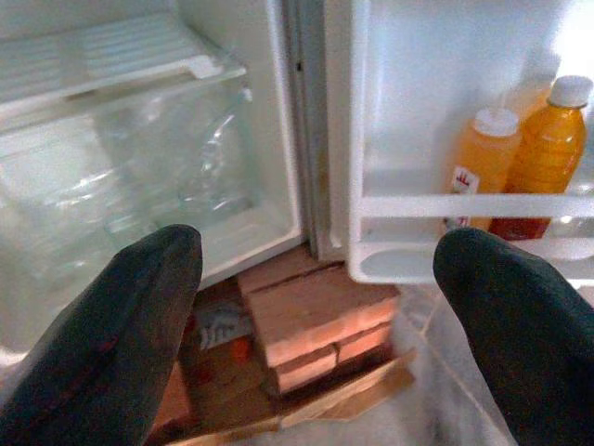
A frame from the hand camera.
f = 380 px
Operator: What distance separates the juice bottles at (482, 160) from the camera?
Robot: I'd say 36.6 cm.
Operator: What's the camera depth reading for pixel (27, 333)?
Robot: Maybe 47.0 cm.
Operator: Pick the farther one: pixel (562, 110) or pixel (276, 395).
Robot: My answer is pixel (276, 395).
